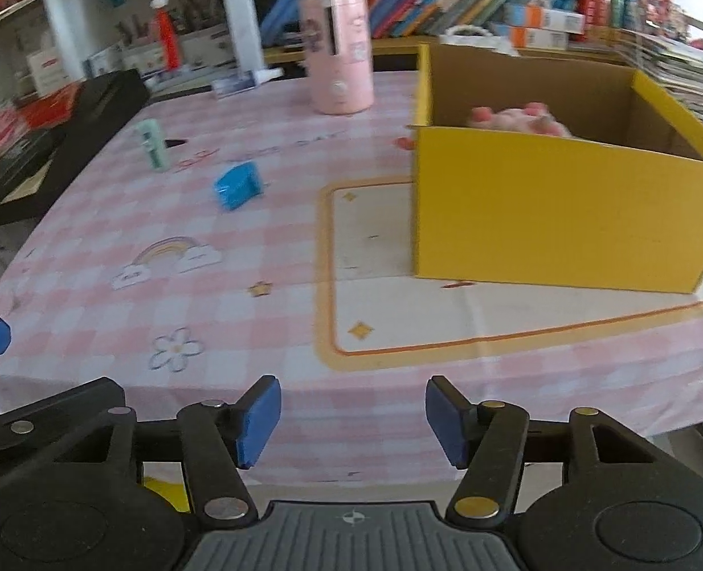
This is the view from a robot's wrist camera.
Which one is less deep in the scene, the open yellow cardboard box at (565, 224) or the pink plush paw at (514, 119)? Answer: the open yellow cardboard box
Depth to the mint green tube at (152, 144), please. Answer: 44.0 cm
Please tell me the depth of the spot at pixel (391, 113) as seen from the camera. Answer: 52.5 cm
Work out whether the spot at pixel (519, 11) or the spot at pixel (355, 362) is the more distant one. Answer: the spot at pixel (519, 11)
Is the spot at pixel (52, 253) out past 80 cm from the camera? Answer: no
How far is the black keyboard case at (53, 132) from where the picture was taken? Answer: 53.6 cm
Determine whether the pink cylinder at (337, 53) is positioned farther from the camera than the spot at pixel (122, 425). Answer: yes
